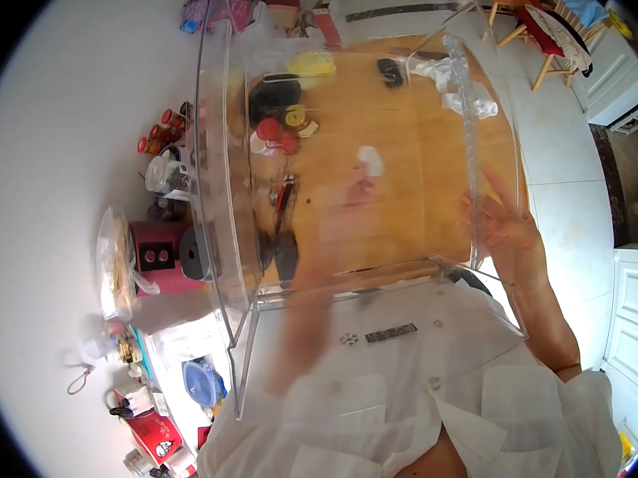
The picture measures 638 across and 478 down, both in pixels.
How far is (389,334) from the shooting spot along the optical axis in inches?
9.35

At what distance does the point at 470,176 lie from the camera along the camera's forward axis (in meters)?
0.24

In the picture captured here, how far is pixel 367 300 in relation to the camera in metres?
0.32

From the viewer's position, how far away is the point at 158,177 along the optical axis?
1.893ft

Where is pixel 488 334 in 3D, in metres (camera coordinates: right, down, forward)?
(0.183, 0.104, 0.205)

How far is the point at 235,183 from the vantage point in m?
0.71

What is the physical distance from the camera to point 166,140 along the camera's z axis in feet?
2.83

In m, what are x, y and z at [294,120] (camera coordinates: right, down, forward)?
(-0.072, -0.331, 0.627)

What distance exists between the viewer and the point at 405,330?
9.40 inches

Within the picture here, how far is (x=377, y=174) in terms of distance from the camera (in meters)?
0.34

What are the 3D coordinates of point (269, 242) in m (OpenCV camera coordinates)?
(-0.148, 0.010, 0.732)

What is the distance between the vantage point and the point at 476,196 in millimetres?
239
